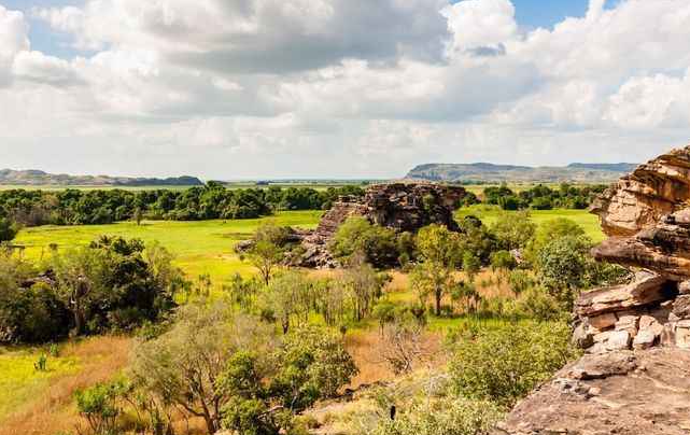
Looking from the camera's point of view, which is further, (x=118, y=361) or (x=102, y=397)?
(x=118, y=361)

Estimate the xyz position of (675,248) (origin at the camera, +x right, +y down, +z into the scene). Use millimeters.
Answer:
(13711, 1264, 21105)

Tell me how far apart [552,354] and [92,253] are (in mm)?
57965

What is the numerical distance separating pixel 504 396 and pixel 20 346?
2123 inches

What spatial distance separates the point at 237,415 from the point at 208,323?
1280 centimetres

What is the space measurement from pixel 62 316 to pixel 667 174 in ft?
215

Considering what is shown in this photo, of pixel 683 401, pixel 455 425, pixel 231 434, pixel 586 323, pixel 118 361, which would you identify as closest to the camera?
pixel 683 401

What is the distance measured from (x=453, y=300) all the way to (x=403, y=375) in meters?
26.4

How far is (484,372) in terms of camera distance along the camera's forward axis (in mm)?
27068

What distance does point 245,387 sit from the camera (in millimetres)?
31020

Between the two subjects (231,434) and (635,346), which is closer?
(635,346)

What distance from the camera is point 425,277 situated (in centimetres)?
6734

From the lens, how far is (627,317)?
76.5 feet

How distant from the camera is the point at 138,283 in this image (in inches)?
2622

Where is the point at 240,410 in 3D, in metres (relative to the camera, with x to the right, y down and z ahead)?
(-5.92, 10.89, 27.96)

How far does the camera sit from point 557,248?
5713 centimetres

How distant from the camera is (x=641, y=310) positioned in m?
23.4

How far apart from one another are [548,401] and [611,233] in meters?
14.8

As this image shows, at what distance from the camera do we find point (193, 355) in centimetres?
3473

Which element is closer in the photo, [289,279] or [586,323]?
[586,323]

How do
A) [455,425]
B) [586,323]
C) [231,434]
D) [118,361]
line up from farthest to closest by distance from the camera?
[118,361]
[231,434]
[586,323]
[455,425]

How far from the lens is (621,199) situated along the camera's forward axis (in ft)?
86.8

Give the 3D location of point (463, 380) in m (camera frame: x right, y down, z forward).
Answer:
(6.49, 8.98, 27.76)
